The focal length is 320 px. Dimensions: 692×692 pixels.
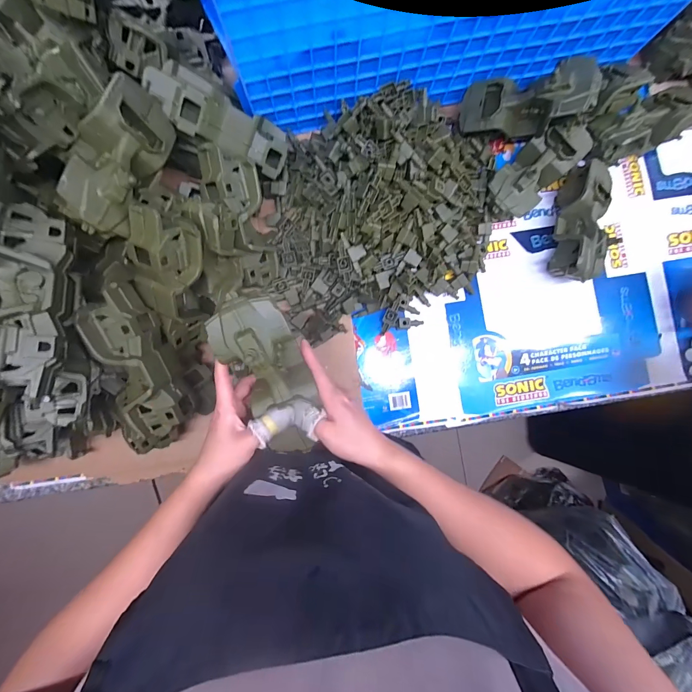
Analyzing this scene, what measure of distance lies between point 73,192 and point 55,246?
0.186 feet

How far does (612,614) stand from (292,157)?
25.75 inches

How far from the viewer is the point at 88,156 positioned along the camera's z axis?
0.359 metres

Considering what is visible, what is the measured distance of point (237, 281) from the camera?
0.448 m

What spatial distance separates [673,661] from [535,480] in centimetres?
55.2

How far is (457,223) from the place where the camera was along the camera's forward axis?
1.625 ft

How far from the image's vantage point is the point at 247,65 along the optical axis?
0.388 metres

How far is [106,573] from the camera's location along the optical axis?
0.281 meters

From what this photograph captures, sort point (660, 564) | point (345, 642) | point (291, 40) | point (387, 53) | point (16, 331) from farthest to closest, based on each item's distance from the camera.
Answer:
point (660, 564)
point (387, 53)
point (291, 40)
point (16, 331)
point (345, 642)

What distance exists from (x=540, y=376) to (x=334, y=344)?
0.350 m

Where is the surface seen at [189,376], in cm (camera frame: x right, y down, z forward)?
(-22.3, 4.4, 46.0)

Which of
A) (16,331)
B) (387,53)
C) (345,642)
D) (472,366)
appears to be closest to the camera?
(345,642)

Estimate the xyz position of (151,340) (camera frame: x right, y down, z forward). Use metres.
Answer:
(-0.238, -0.006, 0.393)

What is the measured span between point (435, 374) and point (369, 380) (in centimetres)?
11.2

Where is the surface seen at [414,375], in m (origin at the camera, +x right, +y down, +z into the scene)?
(0.114, 0.050, 0.534)

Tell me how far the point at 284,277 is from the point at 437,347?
27.7 centimetres

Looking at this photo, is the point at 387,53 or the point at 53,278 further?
the point at 387,53

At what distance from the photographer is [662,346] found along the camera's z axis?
546 mm

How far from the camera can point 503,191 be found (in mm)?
483

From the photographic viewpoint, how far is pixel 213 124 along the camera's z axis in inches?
16.45

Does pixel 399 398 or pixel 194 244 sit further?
pixel 399 398

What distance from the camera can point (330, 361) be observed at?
0.541m

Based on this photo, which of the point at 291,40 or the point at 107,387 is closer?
the point at 291,40
